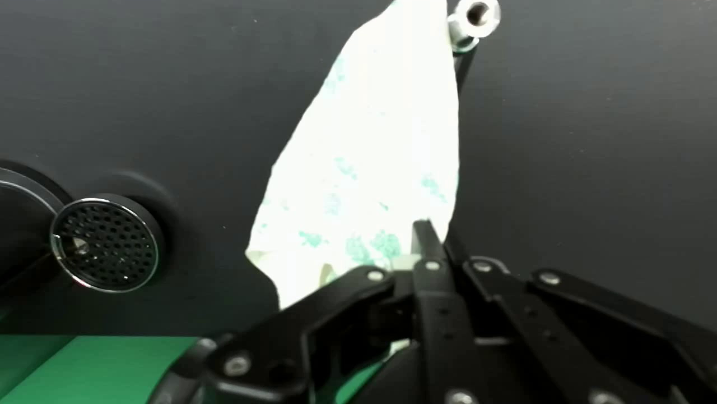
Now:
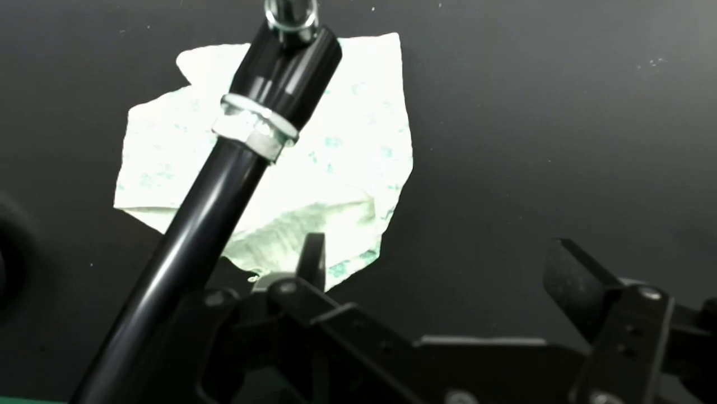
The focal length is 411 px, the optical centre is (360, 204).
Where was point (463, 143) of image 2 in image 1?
[530, 92]
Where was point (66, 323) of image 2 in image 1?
[209, 275]
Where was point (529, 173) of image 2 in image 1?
[589, 112]
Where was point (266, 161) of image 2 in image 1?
moved
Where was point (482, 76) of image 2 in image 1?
[547, 29]
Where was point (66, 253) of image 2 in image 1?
[203, 220]
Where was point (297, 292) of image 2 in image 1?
on the gripper
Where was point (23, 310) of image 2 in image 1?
[174, 268]
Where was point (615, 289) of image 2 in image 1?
on the gripper
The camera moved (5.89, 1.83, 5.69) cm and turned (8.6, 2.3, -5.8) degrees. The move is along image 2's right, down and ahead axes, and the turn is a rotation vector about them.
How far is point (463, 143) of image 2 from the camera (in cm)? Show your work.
In image 1: (530, 92)
Lens distortion: small
Corrected for the turn = (530, 92) rotated by (-8.6, -2.3, 5.8) degrees = (514, 173)
Shift in x = 514 - 463 = 51 px
Pixels from centre = 514 - 360 = 154 px
Depth = (focal length * move right - pixels from centre * move ahead) / shift = (411 * 5.89 - 154 * 5.69) / 51 = (2420.79 - 876.26) / 51 = 1544.53 / 51 = 30.3 cm
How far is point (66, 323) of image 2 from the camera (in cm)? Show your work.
In image 1: (209, 275)
Lens distortion: small
Corrected for the turn = (209, 275) rotated by (-8.6, -2.3, 5.8) degrees = (174, 325)
Shift in x = 174 - 66 = 108 px
Pixels from centre = 174 - 360 = -186 px
Depth = (focal length * move right - pixels from centre * move ahead) / shift = (411 * 5.89 - (-186) * 5.69) / 108 = (2420.79 - (-1058.34)) / 108 = 3479.13 / 108 = 32.2 cm
